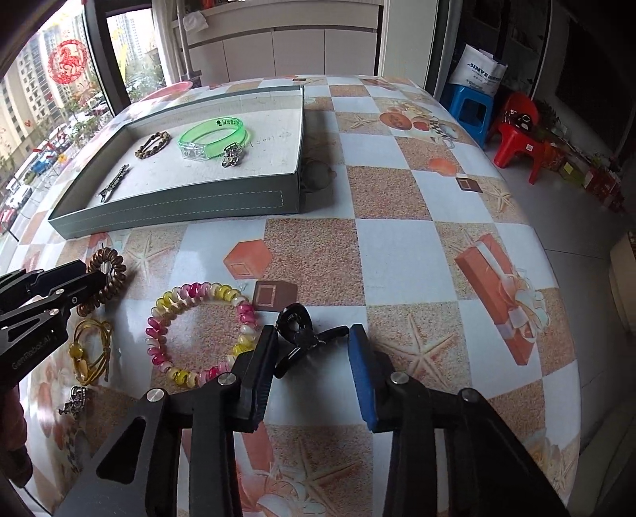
**Let me know the depth of the surface at (475, 313).
a. 84 millimetres
b. 130 millimetres
c. 54 millimetres
d. 35 millimetres**
b

**Need the camera-distance difference: the surface at (144, 206) minus the surface at (212, 402).
a. 146 millimetres
b. 88 millimetres**
b

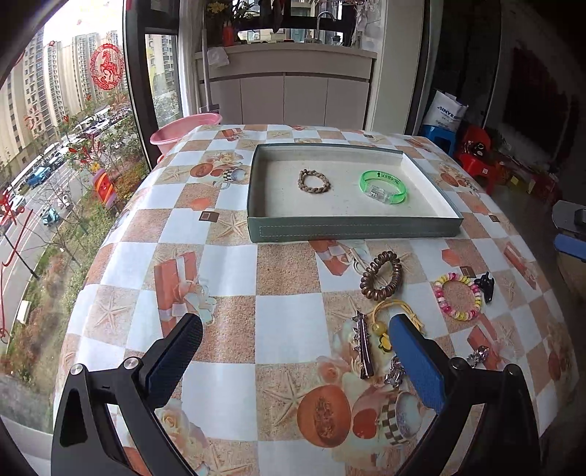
**Let me know the depth of the surface at (233, 90).
a. 1182 millimetres
b. 3584 millimetres
c. 2058 millimetres
d. 679 millimetres**
a

**Need the camera-distance difference: the surface at (251, 59) minus the surface at (384, 267).
a. 1425 millimetres
b. 781 millimetres**
b

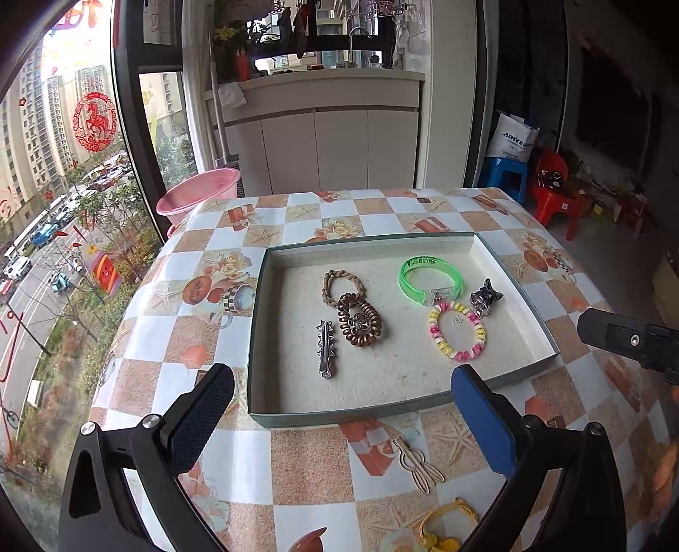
**Let me know the depth of the surface at (242, 480).
a. 92 millimetres
b. 158 millimetres
c. 270 millimetres
d. 54 millimetres**
b

